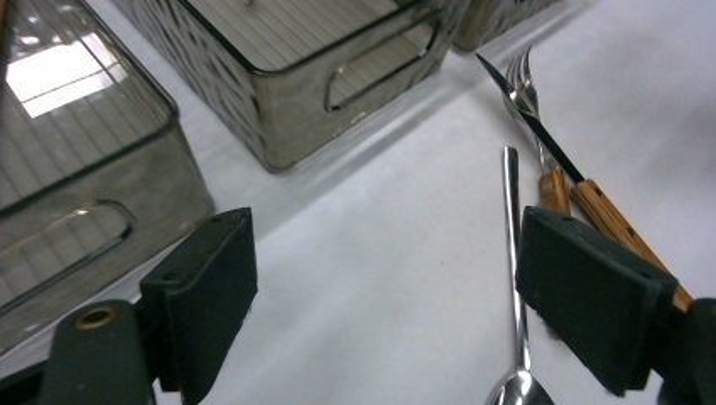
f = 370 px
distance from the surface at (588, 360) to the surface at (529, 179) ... 0.172 meters
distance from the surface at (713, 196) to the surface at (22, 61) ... 0.447 meters
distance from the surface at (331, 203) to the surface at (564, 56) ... 0.232 meters
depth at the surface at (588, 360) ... 0.076 meters
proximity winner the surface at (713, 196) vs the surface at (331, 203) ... The surface at (331, 203)
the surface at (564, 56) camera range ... 0.291 meters
